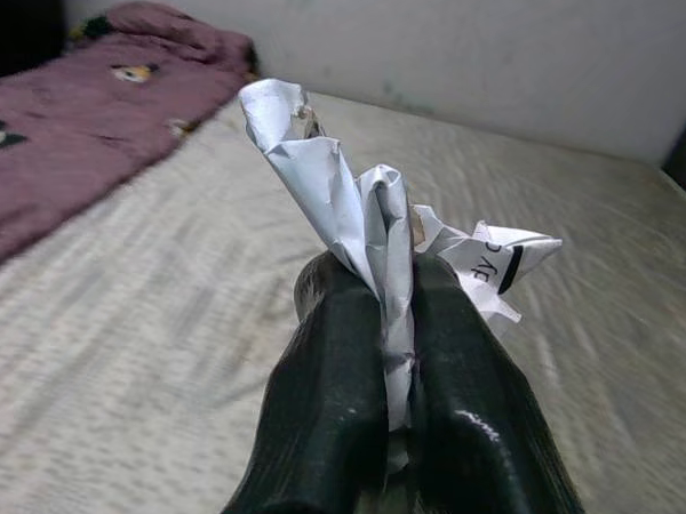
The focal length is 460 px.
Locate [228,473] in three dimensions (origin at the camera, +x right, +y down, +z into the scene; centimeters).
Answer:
(-10.7, 20.2, 43.7)

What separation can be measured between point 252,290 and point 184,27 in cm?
94.9

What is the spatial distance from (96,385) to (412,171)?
74.9 centimetres

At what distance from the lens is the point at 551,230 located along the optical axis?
0.929m

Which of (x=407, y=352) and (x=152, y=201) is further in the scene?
(x=152, y=201)

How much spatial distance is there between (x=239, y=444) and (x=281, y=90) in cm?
43.4

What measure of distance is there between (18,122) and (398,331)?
1.037 meters

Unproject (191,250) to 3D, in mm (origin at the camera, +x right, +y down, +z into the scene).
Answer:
(-222, -9, 684)

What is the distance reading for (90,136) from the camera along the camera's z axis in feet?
2.823

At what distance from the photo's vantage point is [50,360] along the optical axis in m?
0.500

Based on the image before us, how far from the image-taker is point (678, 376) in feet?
2.157

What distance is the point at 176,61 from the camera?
4.059 ft

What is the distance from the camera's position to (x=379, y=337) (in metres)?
0.064

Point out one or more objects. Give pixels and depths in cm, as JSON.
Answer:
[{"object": "crumpled white paper", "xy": [343, 198], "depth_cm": 7.9}]

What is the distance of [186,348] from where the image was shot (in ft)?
1.778

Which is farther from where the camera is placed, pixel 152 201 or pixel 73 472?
pixel 152 201

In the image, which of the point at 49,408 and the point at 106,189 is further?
the point at 106,189

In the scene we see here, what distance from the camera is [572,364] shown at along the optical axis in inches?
24.97
